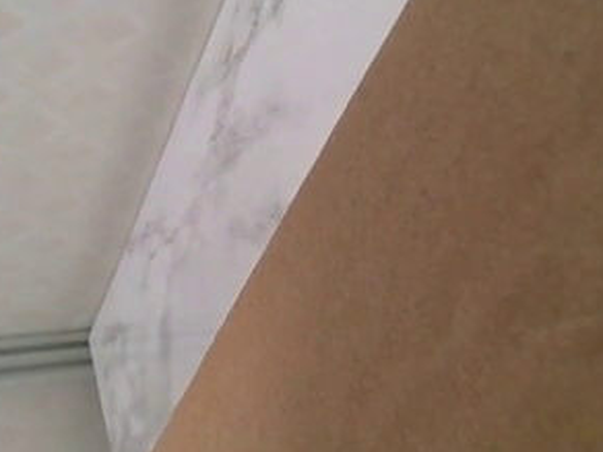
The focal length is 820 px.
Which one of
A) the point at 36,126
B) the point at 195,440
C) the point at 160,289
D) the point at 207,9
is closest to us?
the point at 195,440

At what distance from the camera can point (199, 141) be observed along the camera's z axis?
538 millimetres

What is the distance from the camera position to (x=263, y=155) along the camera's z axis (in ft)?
1.492

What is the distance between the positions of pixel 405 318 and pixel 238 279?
41.7cm

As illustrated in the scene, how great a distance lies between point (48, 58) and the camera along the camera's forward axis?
531 mm

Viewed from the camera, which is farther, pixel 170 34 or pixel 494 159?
pixel 170 34

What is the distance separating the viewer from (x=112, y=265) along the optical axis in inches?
30.69

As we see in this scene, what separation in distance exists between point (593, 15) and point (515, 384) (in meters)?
0.029

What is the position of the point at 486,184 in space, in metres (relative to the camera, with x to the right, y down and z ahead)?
(0.016, -0.004, 0.070)

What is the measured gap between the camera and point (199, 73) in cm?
53.2

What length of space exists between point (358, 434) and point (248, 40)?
0.404 metres

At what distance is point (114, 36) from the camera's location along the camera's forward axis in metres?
0.533

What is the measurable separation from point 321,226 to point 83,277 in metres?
0.715

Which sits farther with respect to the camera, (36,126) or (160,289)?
(160,289)

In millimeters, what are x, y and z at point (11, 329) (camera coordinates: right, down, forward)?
(-293, 104, 823)

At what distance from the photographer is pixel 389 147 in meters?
0.087

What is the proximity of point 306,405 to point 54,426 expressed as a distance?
0.789m

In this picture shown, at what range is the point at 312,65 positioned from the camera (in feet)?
1.326

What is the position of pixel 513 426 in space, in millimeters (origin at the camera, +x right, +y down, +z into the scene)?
(16, 15, 62)

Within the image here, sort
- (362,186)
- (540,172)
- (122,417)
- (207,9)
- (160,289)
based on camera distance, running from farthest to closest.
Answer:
(122,417) > (160,289) > (207,9) > (362,186) > (540,172)

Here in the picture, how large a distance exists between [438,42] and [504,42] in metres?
0.011

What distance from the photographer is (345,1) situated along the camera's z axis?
0.375 m

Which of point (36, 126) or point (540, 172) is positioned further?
point (36, 126)
